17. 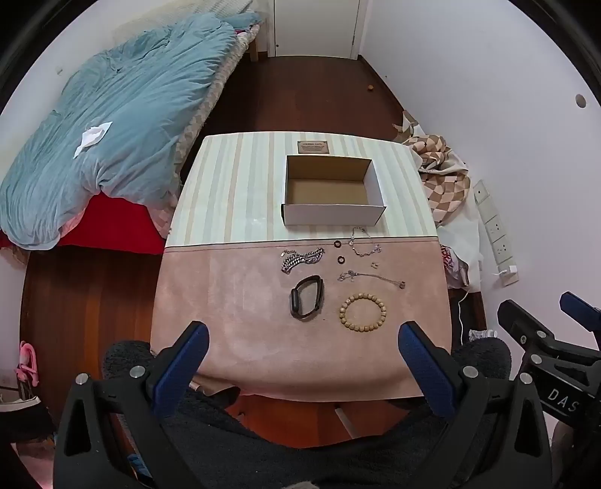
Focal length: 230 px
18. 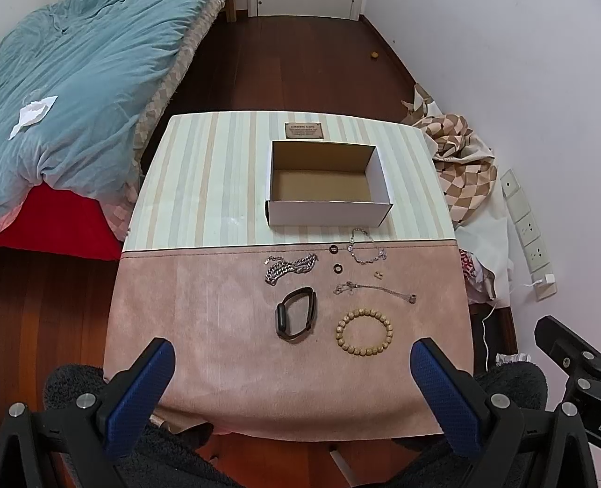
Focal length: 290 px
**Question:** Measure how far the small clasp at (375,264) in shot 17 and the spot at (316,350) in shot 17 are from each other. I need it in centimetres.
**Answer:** 18.5 centimetres

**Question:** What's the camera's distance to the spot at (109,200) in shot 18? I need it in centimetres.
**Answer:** 46.1 centimetres

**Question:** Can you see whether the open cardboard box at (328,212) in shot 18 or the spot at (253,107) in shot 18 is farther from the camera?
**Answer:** the spot at (253,107) in shot 18

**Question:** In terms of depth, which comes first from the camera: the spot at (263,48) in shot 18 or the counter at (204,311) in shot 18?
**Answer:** the counter at (204,311) in shot 18

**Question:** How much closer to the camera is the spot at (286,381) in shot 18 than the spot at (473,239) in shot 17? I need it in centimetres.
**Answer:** 38.1 centimetres

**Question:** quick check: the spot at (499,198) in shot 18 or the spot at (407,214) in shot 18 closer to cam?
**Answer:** the spot at (407,214) in shot 18

